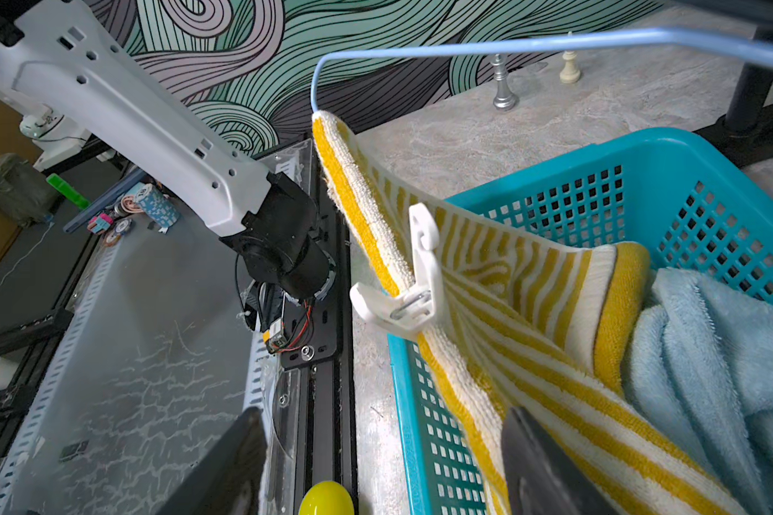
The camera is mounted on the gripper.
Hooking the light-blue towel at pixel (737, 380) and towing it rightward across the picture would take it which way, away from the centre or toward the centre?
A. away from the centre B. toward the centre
A. away from the centre

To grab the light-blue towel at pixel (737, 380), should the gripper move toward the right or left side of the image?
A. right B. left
A. right

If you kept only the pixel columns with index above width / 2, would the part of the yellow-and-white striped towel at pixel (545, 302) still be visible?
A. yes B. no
A. yes

